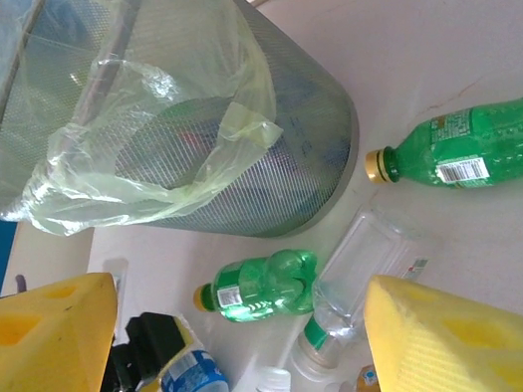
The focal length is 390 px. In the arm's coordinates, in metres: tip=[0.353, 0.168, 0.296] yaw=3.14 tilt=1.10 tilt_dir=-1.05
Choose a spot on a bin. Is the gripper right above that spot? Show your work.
Bin: at (247, 114)
Going straight down, the gripper lands at: (516, 317)
Offset right in the picture ≈ -0.094 m
Offset up in the picture ≈ 0.129 m
Picture right, in the arm's axes = (cos(yaw), sin(yaw)) = (cos(3.14), sin(3.14)) = (-1.000, 0.002)
Picture up, in the arm's axes = (-sin(yaw), cos(yaw)) = (-0.002, -1.000)
Move = offset right × picture right + offset up × picture up = -0.094 × (-1.000, 0.002) + 0.129 × (-0.002, -1.000) = (0.094, -0.129) m
Goal = tip + move = (0.353, 0.168) + (0.094, -0.129) = (0.447, 0.039) m
Distance to move = √(0.094² + (-0.129)²) = 0.160 m
Lined up (within 0.02 m)? 0.160 ≥ 0.02, so no
